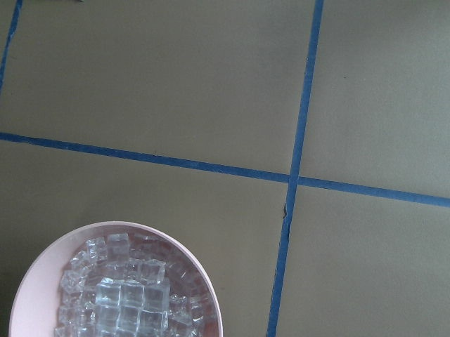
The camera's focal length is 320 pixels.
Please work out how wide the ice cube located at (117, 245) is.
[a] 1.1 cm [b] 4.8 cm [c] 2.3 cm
c

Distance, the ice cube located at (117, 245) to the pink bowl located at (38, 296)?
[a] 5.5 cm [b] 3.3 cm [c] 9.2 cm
c

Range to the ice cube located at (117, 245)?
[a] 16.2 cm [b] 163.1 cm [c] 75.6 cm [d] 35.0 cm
d

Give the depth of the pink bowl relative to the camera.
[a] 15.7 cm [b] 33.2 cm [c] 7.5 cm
b

